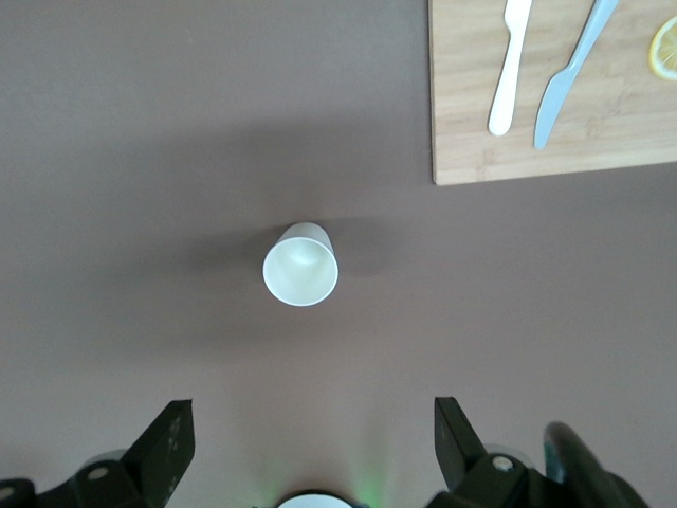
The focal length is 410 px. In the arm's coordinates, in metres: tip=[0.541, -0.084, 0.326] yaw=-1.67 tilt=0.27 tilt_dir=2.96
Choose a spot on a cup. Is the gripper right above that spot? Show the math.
Cup: at (299, 265)
Going straight down, the gripper lands at: (334, 198)
Gap right in the image ≈ -0.042 m
Gap up in the image ≈ -0.079 m
Image right, in the arm's axes = (cos(yaw), sin(yaw)) = (cos(-1.67), sin(-1.67)) = (-0.099, -0.995)
Image up, in the arm's axes = (-sin(yaw), cos(yaw)) = (0.995, -0.099)
Move = gap right · image right + gap up · image up = -0.042 · (-0.099, -0.995) + (-0.079) · (0.995, -0.099) = (-0.074, 0.050) m
New position = tip + move = (0.541, -0.084) + (-0.074, 0.050) = (0.467, -0.034) m
Distance to move = √((-0.074)² + 0.050²) = 0.089 m
Lined up (within 0.02 m)? 0.089 ≥ 0.02, so no
